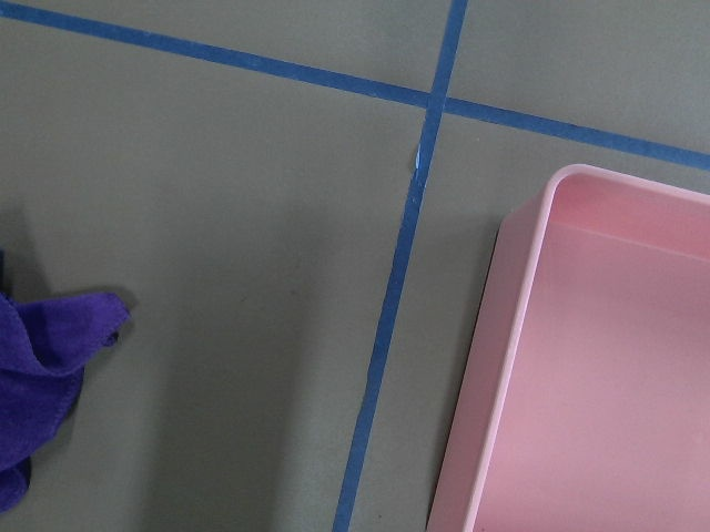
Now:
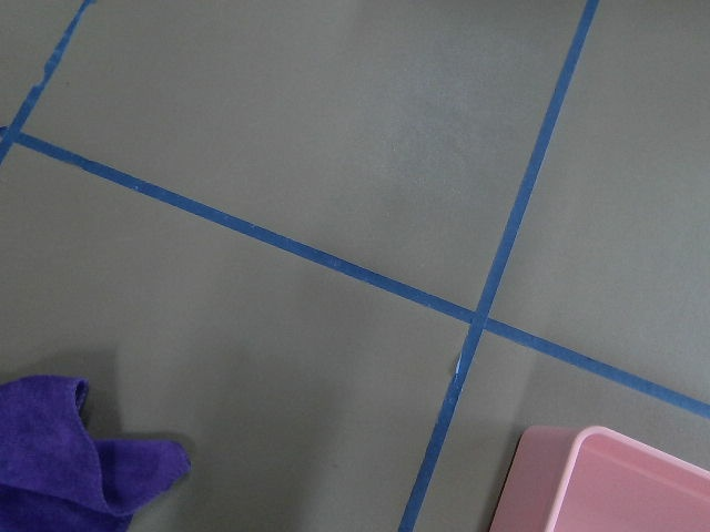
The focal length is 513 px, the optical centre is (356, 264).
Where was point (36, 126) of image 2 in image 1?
out of view
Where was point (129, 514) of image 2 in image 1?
[72, 373]
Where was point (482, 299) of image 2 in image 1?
[437, 77]
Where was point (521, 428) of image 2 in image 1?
[499, 218]
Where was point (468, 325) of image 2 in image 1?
[424, 110]
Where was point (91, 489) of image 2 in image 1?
[23, 352]
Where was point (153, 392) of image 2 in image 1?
[75, 245]
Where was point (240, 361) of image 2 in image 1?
[164, 195]
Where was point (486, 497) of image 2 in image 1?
[467, 298]
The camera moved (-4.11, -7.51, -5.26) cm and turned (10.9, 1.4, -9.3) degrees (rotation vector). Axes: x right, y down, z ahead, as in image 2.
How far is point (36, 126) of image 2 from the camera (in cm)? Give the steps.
Same point in image 1: out of view, so can't triangulate
Depth by eye ≈ 41.5 cm
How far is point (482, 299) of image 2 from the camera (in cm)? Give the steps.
Same point in image 1: (437, 77)
Lens distortion: small
With the camera's turn undone = (437, 77) rotated by (-10.9, -1.4, 9.3) degrees = (441, 195)
Disparity in y = 195 − 299 = -104 px
Pixels from centre = 195 − 264 = -69 px
Depth = (focal length × move down − pixels from centre × move ahead) / disparity = (513 × (-7.51) − (-69) × (-5.26)) / (-104) = (-3852.63 − 362.94) / (-104) = -4215.57 / (-104) = 40.5 cm
